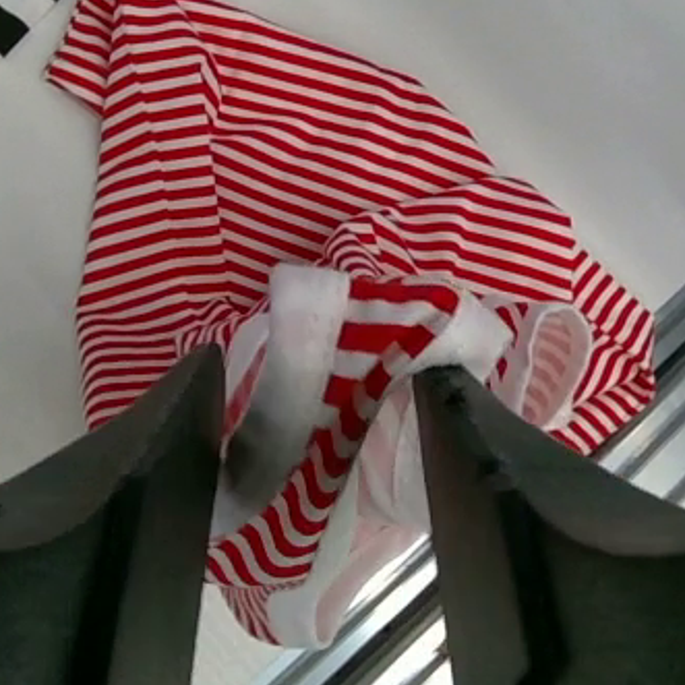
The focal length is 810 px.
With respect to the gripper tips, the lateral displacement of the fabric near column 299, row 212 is 0.7in left.
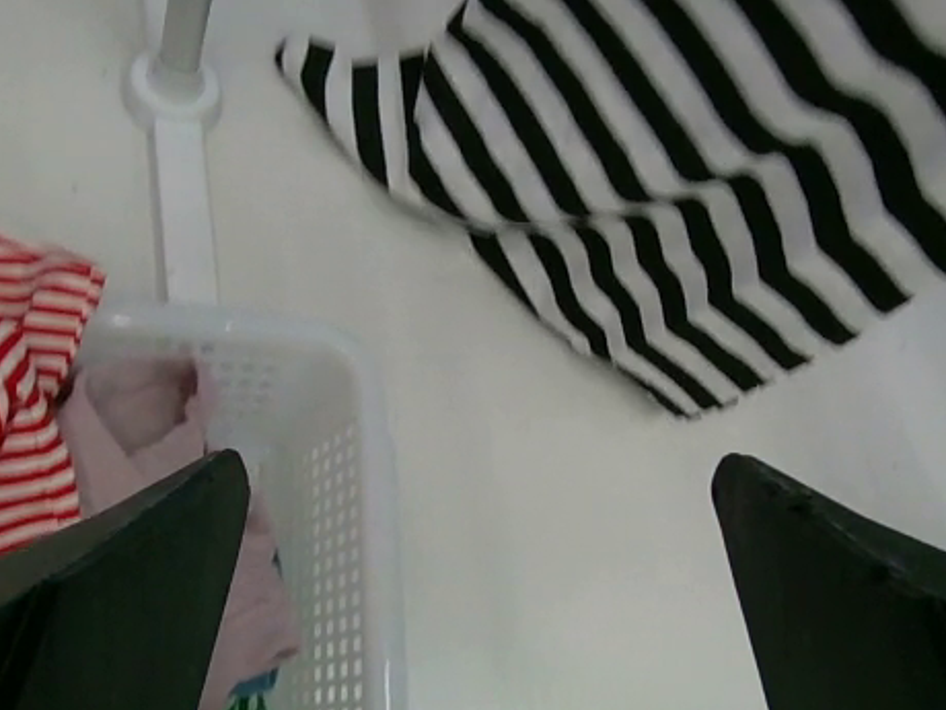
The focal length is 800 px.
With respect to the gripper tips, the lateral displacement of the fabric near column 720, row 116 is 4.5in right.
